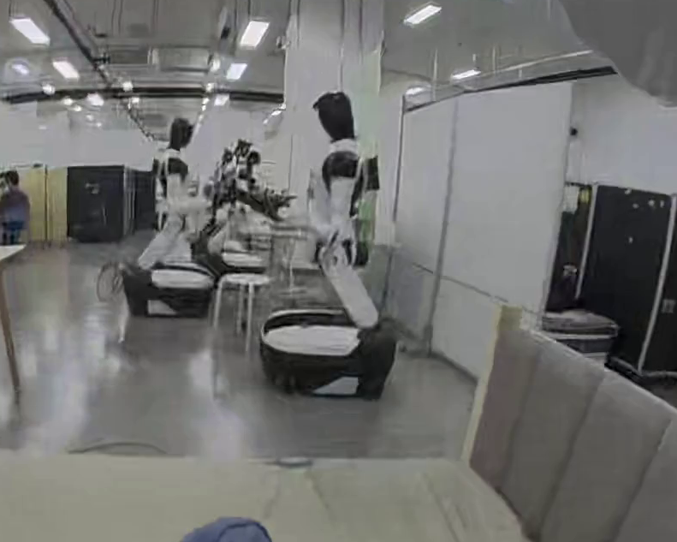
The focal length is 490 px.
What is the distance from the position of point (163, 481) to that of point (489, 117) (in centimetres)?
281.3

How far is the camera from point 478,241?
9.933 ft

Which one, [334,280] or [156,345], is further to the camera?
[156,345]

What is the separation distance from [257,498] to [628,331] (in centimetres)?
372.8

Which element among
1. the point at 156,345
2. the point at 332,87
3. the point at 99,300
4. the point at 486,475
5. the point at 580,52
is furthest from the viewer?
the point at 580,52

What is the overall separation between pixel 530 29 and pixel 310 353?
820.1 centimetres

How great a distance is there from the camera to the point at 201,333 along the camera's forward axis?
338.5 cm

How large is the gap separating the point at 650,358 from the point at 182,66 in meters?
7.80

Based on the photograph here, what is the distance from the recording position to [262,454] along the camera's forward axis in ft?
6.06

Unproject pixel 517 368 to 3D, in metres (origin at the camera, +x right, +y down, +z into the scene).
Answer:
(0.380, 0.185, 0.978)

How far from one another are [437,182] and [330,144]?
1240 mm

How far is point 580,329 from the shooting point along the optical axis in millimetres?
3536

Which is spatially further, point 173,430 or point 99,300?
point 99,300

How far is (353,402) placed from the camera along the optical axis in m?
2.48

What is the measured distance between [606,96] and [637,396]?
8.12 meters

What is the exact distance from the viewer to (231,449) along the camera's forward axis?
1.86 m

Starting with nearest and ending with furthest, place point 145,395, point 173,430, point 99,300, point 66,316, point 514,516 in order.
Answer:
point 514,516 → point 173,430 → point 145,395 → point 66,316 → point 99,300

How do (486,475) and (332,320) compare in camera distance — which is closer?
(486,475)

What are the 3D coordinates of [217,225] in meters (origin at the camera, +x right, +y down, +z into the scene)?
(-1.226, -0.492, 4.961)

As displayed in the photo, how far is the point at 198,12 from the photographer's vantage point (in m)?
7.46

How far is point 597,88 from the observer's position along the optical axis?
7261 millimetres

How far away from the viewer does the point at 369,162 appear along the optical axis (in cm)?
241.9

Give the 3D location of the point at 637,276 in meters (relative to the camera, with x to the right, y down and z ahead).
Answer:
(2.421, -0.083, 3.560)
